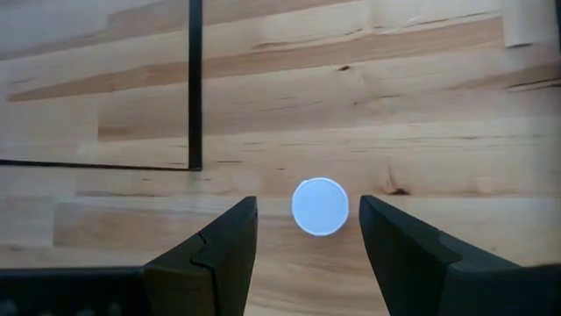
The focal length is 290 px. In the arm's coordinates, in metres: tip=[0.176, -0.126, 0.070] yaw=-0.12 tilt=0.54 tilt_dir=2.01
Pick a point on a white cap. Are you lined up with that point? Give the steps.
White cap: pixel (320, 200)
Going straight down, the gripper lands at: (323, 203)
Error right in the picture: about -0.001 m
Error up in the picture: about 0.002 m
Picture right, in the arm's axes = (cos(yaw), sin(yaw)) = (cos(-0.12), sin(-0.12)) = (0.993, -0.120)
Picture up, in the arm's axes = (-sin(yaw), cos(yaw)) = (0.120, 0.993)
Move = error right * picture right + error up * picture up = -0.001 * (0.993, -0.120) + 0.002 * (0.120, 0.993) = (-0.001, 0.002) m
Goal = tip + move = (0.176, -0.126) + (-0.001, 0.002) = (0.175, -0.124) m
Length of the move = sqrt((-0.001)^2 + 0.002^2) = 0.002 m
Lined up (within 0.02 m)? 0.002 < 0.02, so yes
